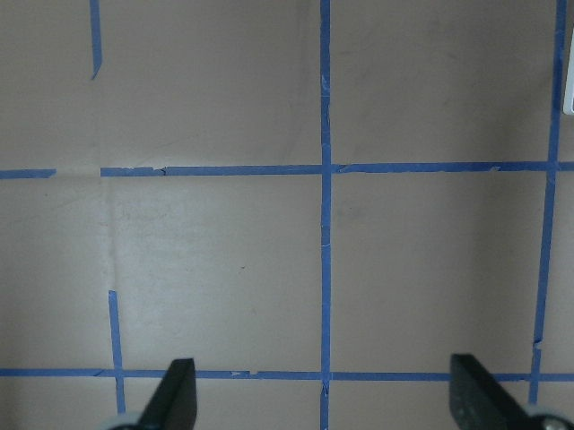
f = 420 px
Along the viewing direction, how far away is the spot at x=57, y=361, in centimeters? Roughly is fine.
roughly 50 cm

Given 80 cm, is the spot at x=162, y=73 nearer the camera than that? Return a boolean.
true

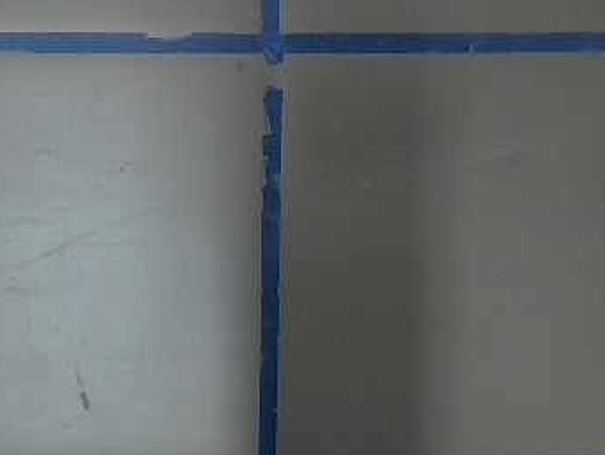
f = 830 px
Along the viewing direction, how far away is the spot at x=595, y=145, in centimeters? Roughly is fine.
roughly 45 cm

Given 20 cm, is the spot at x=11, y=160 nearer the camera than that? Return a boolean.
false

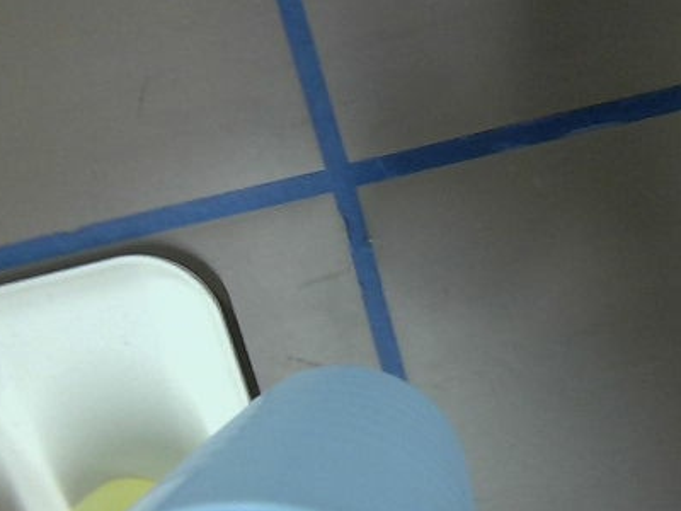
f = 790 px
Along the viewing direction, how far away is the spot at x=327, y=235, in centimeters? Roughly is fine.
roughly 34 cm

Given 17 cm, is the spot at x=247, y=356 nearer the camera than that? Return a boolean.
false

